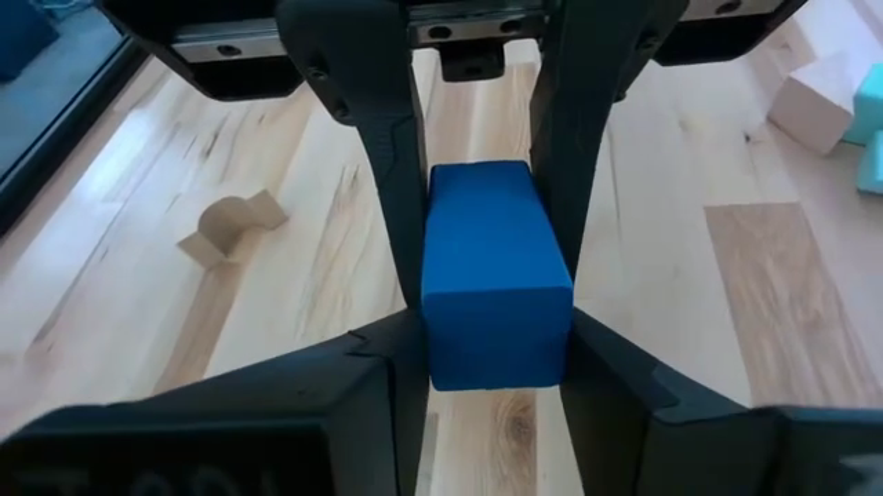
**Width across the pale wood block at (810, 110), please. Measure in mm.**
37 mm.

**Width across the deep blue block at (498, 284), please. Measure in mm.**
29 mm.

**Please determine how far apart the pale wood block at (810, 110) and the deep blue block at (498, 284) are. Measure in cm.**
25 cm.

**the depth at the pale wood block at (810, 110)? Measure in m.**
0.24 m.

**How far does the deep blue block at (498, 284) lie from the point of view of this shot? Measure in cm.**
9 cm.

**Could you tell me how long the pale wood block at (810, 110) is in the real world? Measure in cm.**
5 cm.

